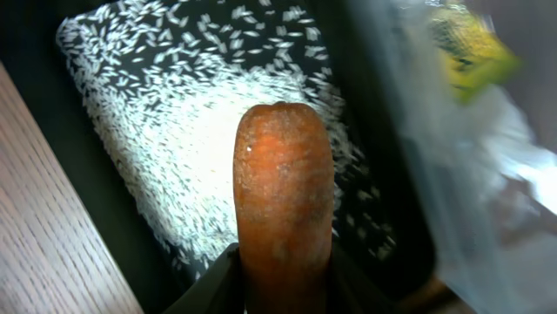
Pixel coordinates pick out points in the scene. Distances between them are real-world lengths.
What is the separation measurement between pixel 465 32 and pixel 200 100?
19.4 centimetres

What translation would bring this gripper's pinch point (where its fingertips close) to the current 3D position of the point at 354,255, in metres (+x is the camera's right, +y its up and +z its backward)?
(0.060, -0.045, -0.129)

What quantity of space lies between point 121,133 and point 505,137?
11.05 inches

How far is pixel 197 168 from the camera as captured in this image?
204 mm

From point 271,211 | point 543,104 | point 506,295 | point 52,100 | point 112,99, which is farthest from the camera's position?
point 506,295

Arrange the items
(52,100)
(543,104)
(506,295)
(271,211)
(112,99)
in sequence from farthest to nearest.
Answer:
(506,295), (543,104), (112,99), (52,100), (271,211)

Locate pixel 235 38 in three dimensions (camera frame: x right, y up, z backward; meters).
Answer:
(-0.032, 0.083, -0.198)

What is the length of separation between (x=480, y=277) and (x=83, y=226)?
321 millimetres

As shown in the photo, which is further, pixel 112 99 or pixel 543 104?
pixel 543 104

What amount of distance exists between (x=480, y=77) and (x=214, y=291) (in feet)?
0.724

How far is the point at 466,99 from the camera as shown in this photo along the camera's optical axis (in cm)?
20.2

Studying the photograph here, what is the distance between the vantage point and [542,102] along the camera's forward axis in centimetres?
21.8

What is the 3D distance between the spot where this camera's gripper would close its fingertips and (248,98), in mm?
134

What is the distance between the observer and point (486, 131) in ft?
0.689

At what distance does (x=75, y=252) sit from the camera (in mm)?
199

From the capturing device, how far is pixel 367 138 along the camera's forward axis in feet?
0.704

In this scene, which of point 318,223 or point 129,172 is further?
point 129,172

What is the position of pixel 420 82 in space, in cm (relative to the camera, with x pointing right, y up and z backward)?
(10.3, 5.5, -20.8)

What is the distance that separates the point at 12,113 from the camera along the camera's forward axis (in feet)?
0.611

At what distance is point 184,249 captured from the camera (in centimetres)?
20.8

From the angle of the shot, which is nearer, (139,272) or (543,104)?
(139,272)

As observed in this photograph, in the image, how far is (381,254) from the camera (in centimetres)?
22.8

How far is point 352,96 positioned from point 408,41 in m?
0.058

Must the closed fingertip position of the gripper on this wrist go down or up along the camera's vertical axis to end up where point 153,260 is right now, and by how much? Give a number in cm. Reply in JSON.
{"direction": "down", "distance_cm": 4.0}

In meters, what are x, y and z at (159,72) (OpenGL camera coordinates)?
(-0.084, 0.058, -0.194)

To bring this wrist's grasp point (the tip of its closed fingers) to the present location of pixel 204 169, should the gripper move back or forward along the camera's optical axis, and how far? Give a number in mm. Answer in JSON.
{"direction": "forward", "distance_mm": 109}

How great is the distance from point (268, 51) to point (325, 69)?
0.141ft
